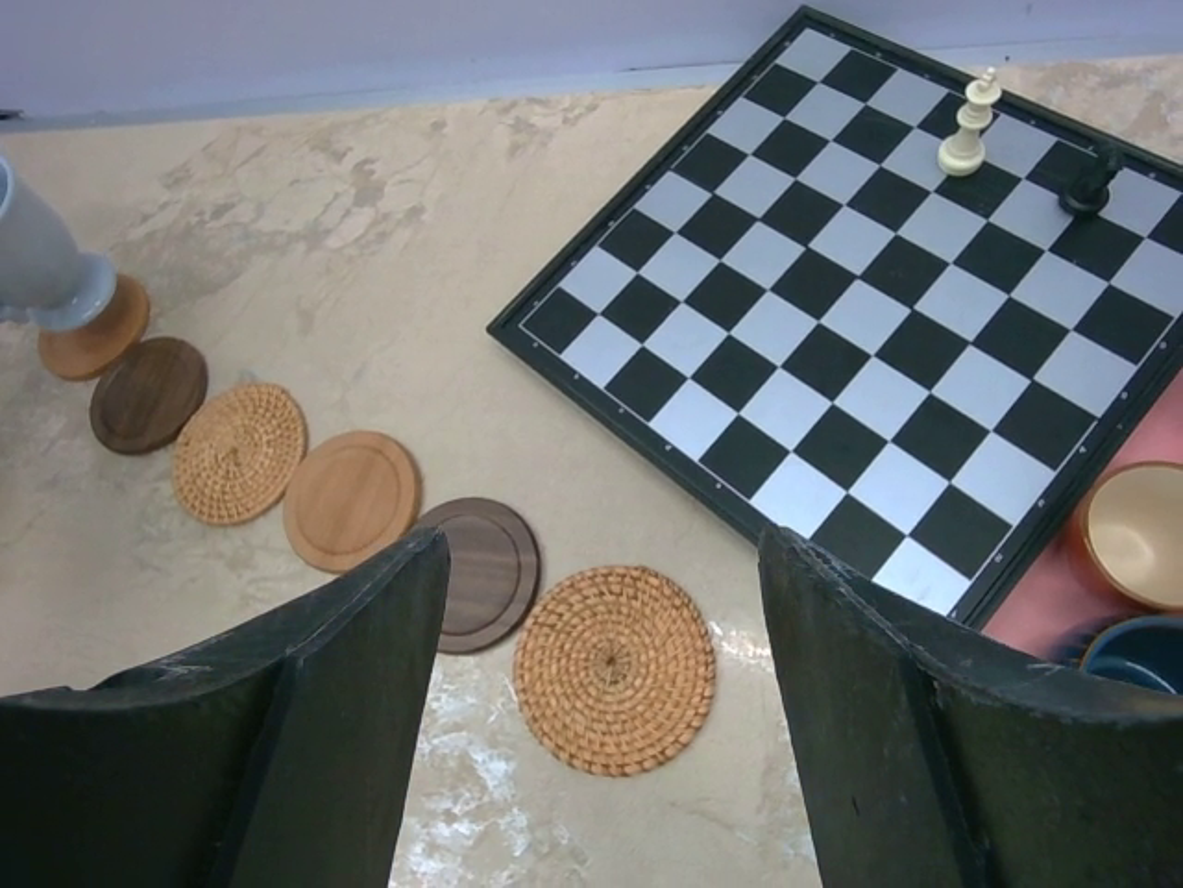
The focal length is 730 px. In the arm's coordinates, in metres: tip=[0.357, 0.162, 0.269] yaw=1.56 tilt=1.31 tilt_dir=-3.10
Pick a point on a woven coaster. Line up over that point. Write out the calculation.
Woven coaster: at (614, 657)
Spot straight below the gripper: (709, 684)
Error right in the picture ~ -0.048 m
Error up in the picture ~ 0.014 m
Picture right, in the arm's axes = (cos(yaw), sin(yaw)) = (cos(1.56), sin(1.56)) = (0.011, 1.000)
Picture up, in the arm's axes = (-sin(yaw), cos(yaw)) = (-1.000, 0.011)
Move = error right * picture right + error up * picture up = -0.048 * (0.011, 1.000) + 0.014 * (-1.000, 0.011) = (-0.015, -0.048) m
Target = tip + move = (0.357, 0.162) + (-0.015, -0.048) = (0.342, 0.114) m
Length of the move = sqrt((-0.015)**2 + (-0.048)**2) = 0.050 m
Lined up before the move (within 0.02 m)? 0.050 >= 0.02, so no
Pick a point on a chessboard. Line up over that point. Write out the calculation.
Chessboard: at (890, 359)
Spot straight below the gripper: (709, 684)
Error right in the picture ~ 0.109 m
Error up in the picture ~ 0.162 m
Picture right, in the arm's axes = (cos(yaw), sin(yaw)) = (cos(1.56), sin(1.56)) = (0.011, 1.000)
Picture up, in the arm's axes = (-sin(yaw), cos(yaw)) = (-1.000, 0.011)
Move = error right * picture right + error up * picture up = 0.109 * (0.011, 1.000) + 0.162 * (-1.000, 0.011) = (-0.161, 0.111) m
Target = tip + move = (0.357, 0.162) + (-0.161, 0.111) = (0.196, 0.273) m
Length of the move = sqrt((-0.161)**2 + 0.111**2) = 0.196 m
Lined up before the move (within 0.02 m)? 0.196 >= 0.02, so no
